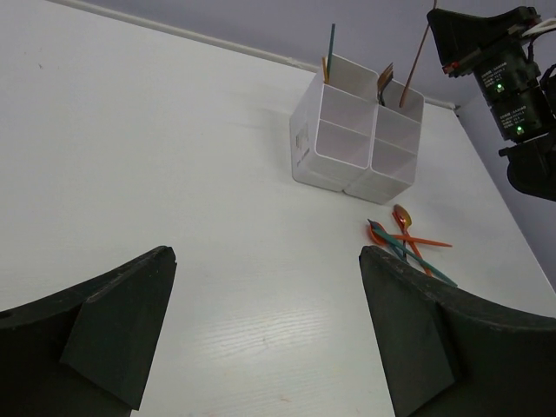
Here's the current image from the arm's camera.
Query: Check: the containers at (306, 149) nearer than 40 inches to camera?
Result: Yes.
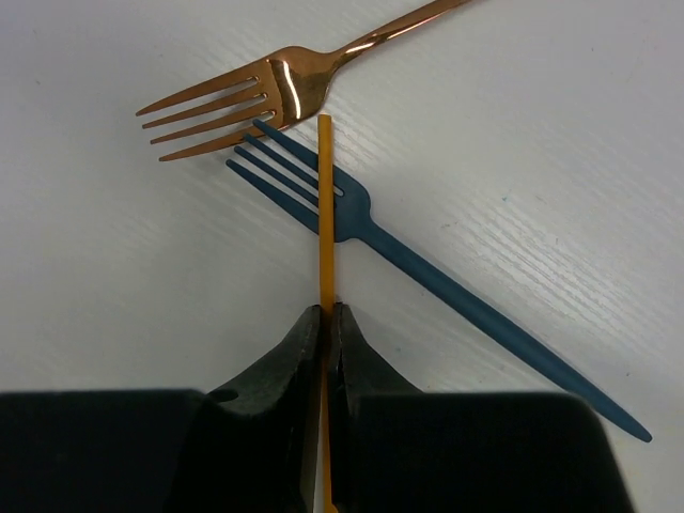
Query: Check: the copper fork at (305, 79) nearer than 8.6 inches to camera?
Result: Yes.
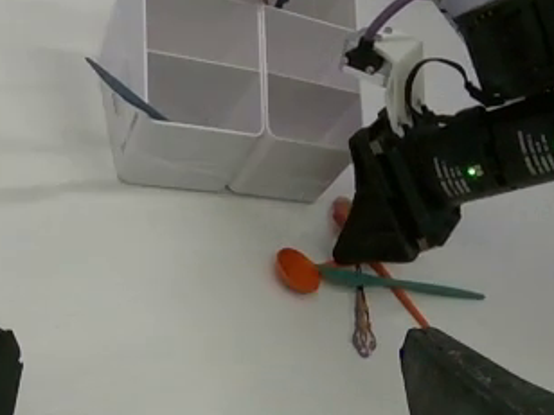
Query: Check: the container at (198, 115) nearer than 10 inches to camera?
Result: No.
